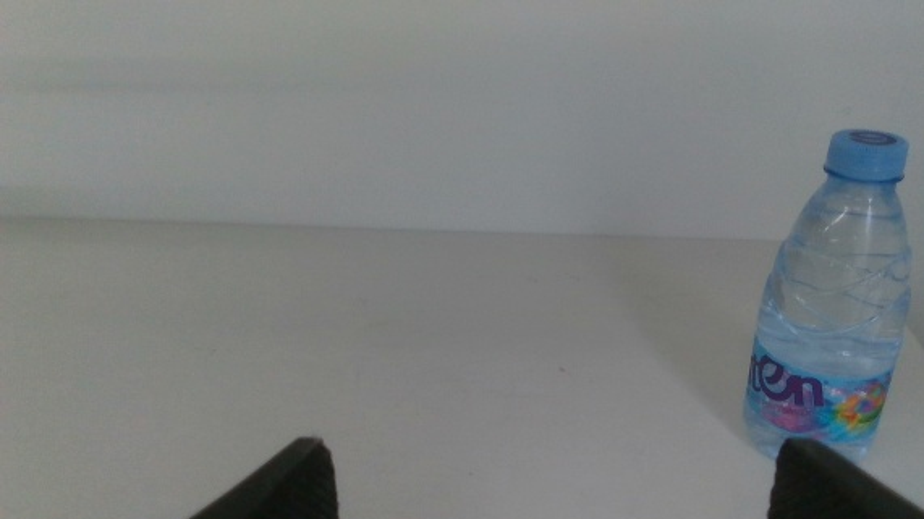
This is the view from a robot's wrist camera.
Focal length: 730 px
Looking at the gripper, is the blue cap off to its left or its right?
Right
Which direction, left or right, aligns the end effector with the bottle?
Right
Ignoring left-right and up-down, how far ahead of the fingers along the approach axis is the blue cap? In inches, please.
8.0 inches
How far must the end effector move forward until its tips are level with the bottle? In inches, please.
8.0 inches
